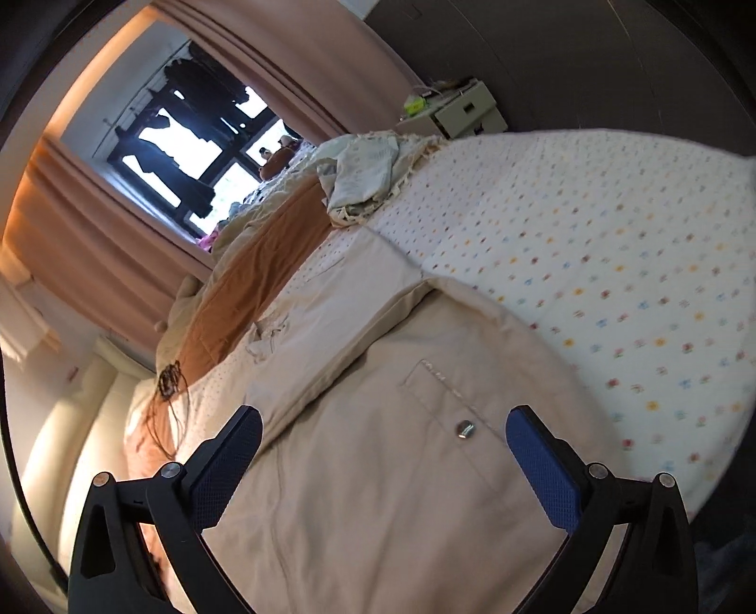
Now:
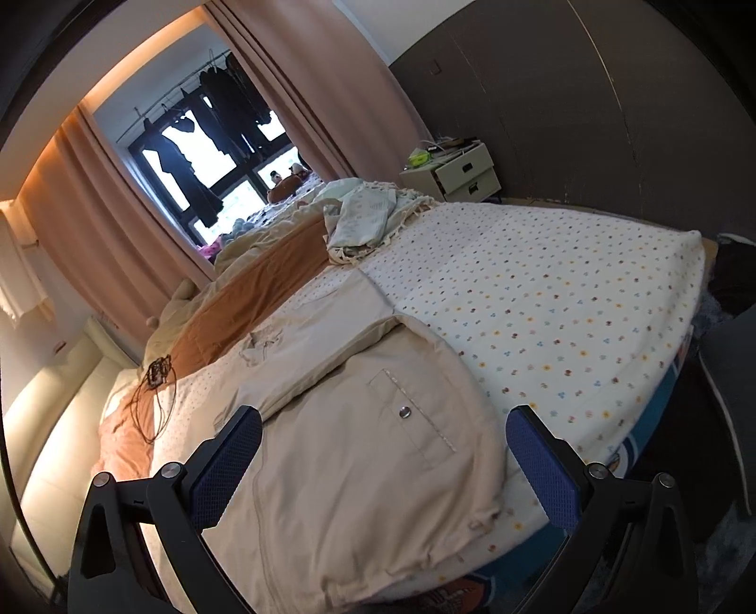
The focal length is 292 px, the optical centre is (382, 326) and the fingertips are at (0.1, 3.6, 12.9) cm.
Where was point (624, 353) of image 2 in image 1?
[744, 315]
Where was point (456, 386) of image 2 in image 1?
[543, 384]
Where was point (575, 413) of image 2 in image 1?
[705, 410]
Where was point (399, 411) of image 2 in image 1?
[454, 427]
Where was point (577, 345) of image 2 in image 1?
[689, 305]
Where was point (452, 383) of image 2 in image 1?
[535, 380]
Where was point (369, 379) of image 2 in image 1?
[403, 377]
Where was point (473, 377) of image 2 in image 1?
[564, 367]
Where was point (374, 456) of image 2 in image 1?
[426, 501]
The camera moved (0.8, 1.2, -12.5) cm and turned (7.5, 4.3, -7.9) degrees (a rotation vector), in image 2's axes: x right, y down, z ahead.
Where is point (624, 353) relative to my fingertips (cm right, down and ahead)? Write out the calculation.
Same point in image 1: (744, 315)
Lens distortion: too large to triangulate
Depth by eye ≈ 22.3 cm
Right of the camera ≈ 25.1 cm
Down from the camera ≈ 2.8 cm
Offset = (right, down, depth) - fingertips = (25.1, 2.8, 22.3) - (0.1, 3.6, 12.9) = (25.0, -0.8, 9.4) cm
Between the fingers? no
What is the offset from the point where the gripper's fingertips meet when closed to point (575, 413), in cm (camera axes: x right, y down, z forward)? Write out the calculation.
Same point in image 1: (705, 410)
Lens distortion: too large to triangulate
Depth by eye ≈ 21.9 cm
Right of the camera ≈ 18.0 cm
Down from the camera ≈ 8.1 cm
Offset = (right, down, depth) - fingertips = (18.0, 8.1, 21.9) - (0.1, 3.6, 12.9) = (17.9, 4.5, 9.0) cm
Between the fingers? no
